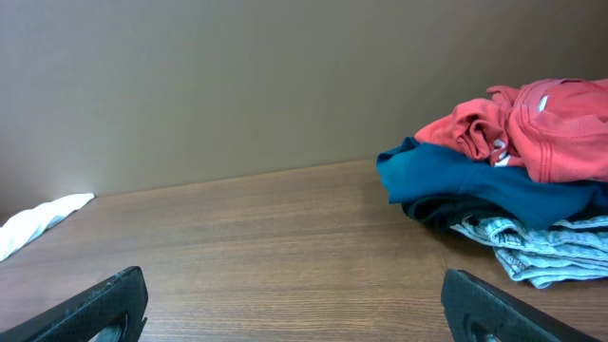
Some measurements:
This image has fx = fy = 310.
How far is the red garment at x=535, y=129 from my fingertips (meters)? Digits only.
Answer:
0.324
